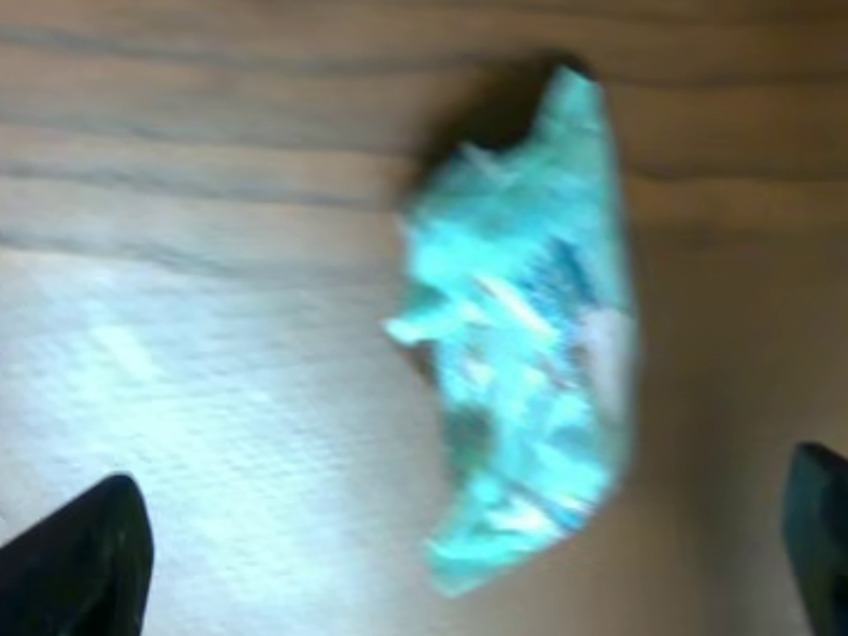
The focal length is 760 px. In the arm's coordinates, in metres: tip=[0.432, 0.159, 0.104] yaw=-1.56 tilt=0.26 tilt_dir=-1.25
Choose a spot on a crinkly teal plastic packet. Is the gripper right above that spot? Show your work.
Crinkly teal plastic packet: pixel (520, 308)
Spot straight below the gripper: (338, 234)
Gap right in the image ≈ 0.038 m
Gap up in the image ≈ -0.008 m
Image right, in the arm's axes = (cos(yaw), sin(yaw)) = (cos(-1.56), sin(-1.56)) = (0.011, -1.000)
Image up, in the arm's axes = (-sin(yaw), cos(yaw)) = (1.000, 0.011)
Move = gap right * image right + gap up * image up = 0.038 * (0.011, -1.000) + (-0.008) * (1.000, 0.011) = (-0.008, -0.038) m
Goal = tip + move = (0.432, 0.159) + (-0.008, -0.038) = (0.424, 0.121) m
Length of the move = sqrt((-0.008)^2 + (-0.038)^2) = 0.039 m
Lined up (within 0.02 m)? 0.039 >= 0.02, so no
